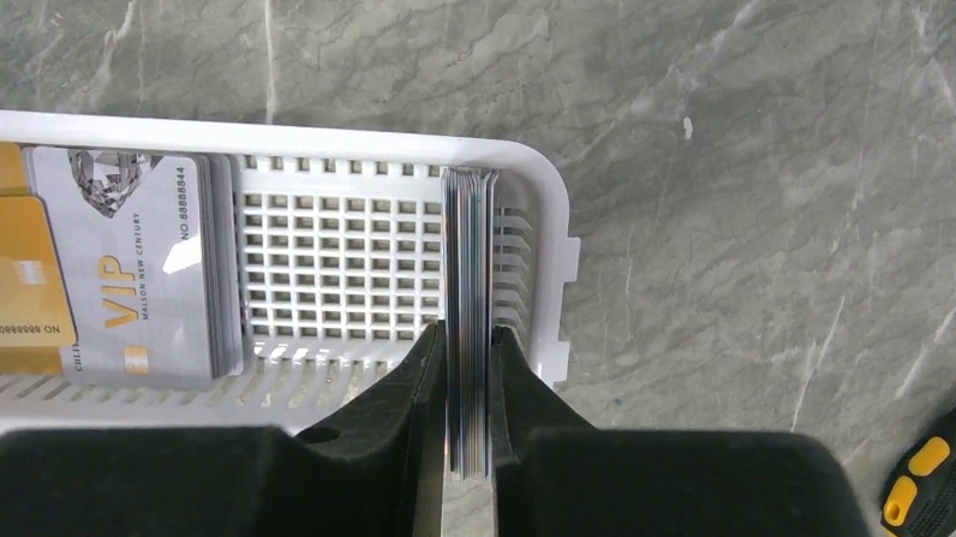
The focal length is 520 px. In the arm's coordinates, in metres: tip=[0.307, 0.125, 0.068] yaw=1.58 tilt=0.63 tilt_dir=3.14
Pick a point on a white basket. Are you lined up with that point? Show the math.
White basket: pixel (338, 188)
Going straight down, the gripper lands at: (476, 280)
Offset right in the image: about -0.050 m
Offset up in the image: about 0.037 m
Image right, in the arm's axes = (cos(yaw), sin(yaw)) = (cos(1.58), sin(1.58)) = (-0.009, 1.000)
Image up, in the arm's axes = (-sin(yaw), cos(yaw)) = (-1.000, -0.009)
Move = offset right * image right + offset up * image up = -0.050 * (-0.009, 1.000) + 0.037 * (-1.000, -0.009) = (-0.037, -0.050) m
New position = tip + move = (0.307, 0.125) + (-0.037, -0.050) = (0.270, 0.075) m
Distance to move = sqrt((-0.037)^2 + (-0.050)^2) = 0.062 m
Lined up (within 0.02 m)? 0.062 >= 0.02, so no
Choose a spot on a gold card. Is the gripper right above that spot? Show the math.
Gold card: pixel (19, 299)
Going straight down, the gripper lands at: (476, 280)
Offset right in the image: about -0.160 m
Offset up in the image: about 0.001 m
Image right, in the arm's axes = (cos(yaw), sin(yaw)) = (cos(1.58), sin(1.58)) = (-0.009, 1.000)
Image up, in the arm's axes = (-sin(yaw), cos(yaw)) = (-1.000, -0.009)
Move = offset right * image right + offset up * image up = -0.160 * (-0.009, 1.000) + 0.001 * (-1.000, -0.009) = (0.000, -0.160) m
New position = tip + move = (0.307, 0.125) + (0.000, -0.160) = (0.307, -0.035) m
Distance to move = sqrt(0.000^2 + (-0.160)^2) = 0.160 m
Lined up (within 0.02 m)? 0.160 >= 0.02, so no
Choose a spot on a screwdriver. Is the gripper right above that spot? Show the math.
Screwdriver: pixel (932, 488)
Going straight down, the gripper lands at: (476, 280)
Offset right in the image: about 0.192 m
Offset up in the image: about -0.090 m
Image right, in the arm's axes = (cos(yaw), sin(yaw)) = (cos(1.58), sin(1.58)) = (-0.009, 1.000)
Image up, in the arm's axes = (-sin(yaw), cos(yaw)) = (-1.000, -0.009)
Move = offset right * image right + offset up * image up = 0.192 * (-0.009, 1.000) + (-0.090) * (-1.000, -0.009) = (0.088, 0.193) m
New position = tip + move = (0.307, 0.125) + (0.088, 0.193) = (0.395, 0.318) m
Distance to move = sqrt(0.088^2 + 0.193^2) = 0.212 m
Lined up (within 0.02 m)? 0.212 >= 0.02, so no
